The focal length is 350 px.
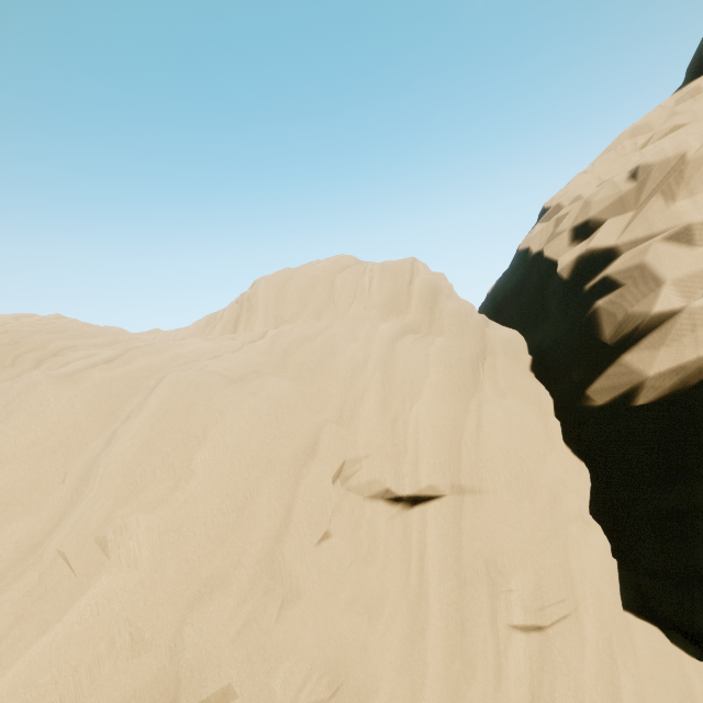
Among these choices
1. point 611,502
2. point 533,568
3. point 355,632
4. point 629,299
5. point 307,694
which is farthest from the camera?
point 611,502

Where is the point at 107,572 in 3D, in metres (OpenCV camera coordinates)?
(-3.62, 3.28, 5.20)

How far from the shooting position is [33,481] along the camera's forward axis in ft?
21.3

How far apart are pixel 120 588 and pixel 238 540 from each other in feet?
5.76

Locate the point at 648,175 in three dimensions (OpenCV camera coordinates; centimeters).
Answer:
(861, -511, 1019)

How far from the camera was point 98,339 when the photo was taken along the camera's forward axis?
566 inches

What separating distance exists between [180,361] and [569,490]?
10.2 metres

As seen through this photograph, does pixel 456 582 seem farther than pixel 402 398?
No

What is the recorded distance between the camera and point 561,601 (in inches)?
281

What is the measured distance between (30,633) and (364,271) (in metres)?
11.5

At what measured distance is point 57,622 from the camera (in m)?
4.73

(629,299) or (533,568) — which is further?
(629,299)

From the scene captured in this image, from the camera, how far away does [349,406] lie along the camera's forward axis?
29.0 feet

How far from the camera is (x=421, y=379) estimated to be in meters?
9.48

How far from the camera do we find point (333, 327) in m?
10.6

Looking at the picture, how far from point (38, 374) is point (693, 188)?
633 inches

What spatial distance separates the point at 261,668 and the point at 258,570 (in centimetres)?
131

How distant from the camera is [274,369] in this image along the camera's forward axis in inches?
367

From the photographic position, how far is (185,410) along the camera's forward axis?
6.91m

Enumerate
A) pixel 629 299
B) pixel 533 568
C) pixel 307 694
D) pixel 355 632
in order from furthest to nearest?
pixel 629 299, pixel 533 568, pixel 355 632, pixel 307 694

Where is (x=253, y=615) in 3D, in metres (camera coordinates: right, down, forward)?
(-1.57, 4.22, 5.62)

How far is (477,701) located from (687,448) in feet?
26.1
